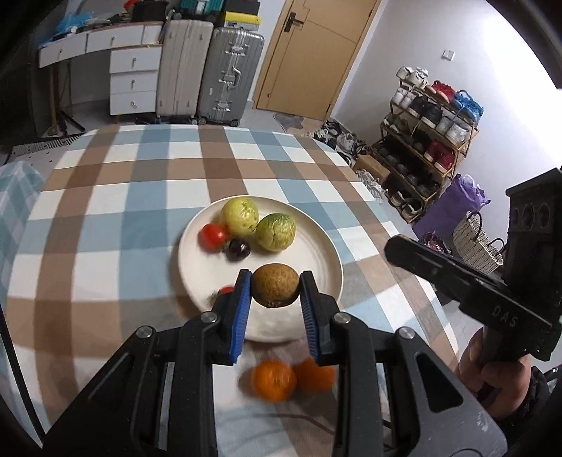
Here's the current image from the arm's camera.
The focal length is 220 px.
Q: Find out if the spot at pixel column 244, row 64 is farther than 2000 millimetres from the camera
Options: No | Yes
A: No
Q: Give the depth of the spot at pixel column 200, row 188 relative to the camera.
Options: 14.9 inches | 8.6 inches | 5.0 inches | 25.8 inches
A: 14.9 inches
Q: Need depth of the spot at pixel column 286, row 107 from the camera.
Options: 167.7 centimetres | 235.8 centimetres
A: 235.8 centimetres
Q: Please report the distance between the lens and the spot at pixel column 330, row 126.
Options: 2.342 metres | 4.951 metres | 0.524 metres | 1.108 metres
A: 2.342 metres
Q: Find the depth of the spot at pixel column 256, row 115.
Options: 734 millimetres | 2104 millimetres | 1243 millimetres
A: 2104 millimetres
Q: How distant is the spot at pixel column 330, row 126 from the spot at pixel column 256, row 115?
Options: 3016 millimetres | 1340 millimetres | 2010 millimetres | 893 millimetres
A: 893 millimetres
